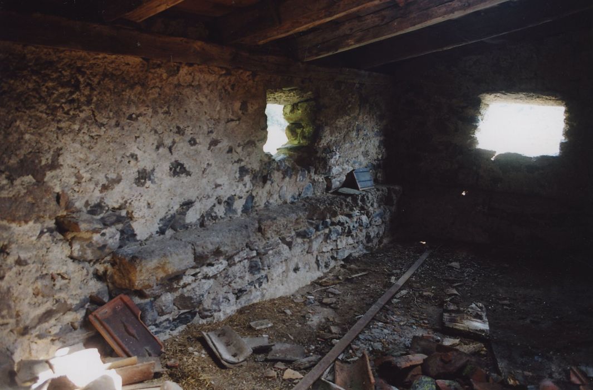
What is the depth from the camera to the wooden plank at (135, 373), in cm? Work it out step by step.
Opposite edges: (116, 372), (154, 363)
True size parallel to the image plane: about 22.8 cm
Size in the image = sqrt((154 - 116)^2 + (372 - 363)^2) = 39 px
Focal length: about 370 px
Depth = focal length * true size / size in the image = 370 * 22.8 / 39 = 216.3 cm
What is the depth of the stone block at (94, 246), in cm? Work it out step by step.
Opposite edges: (70, 250), (119, 240)
True size parallel to the image plane: about 31.8 cm
Size in the image = sqrt((119 - 70)^2 + (250 - 240)^2) = 50 px
Depth = focal length * true size / size in the image = 370 * 31.8 / 50 = 235.3 cm
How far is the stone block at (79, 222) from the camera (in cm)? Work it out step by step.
Opposite edges: (55, 223), (101, 222)
True size parallel to the image plane: about 27.7 cm
Size in the image = sqrt((101 - 55)^2 + (223 - 222)^2) = 46 px
Depth = focal length * true size / size in the image = 370 * 27.7 / 46 = 222.8 cm
